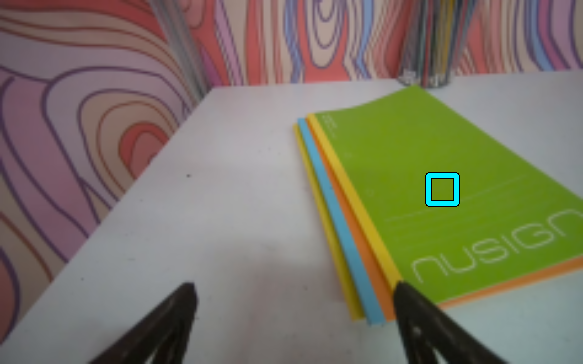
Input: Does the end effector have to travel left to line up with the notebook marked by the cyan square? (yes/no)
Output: No.
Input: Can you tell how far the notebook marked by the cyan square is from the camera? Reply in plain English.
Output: 17.0 cm or so.
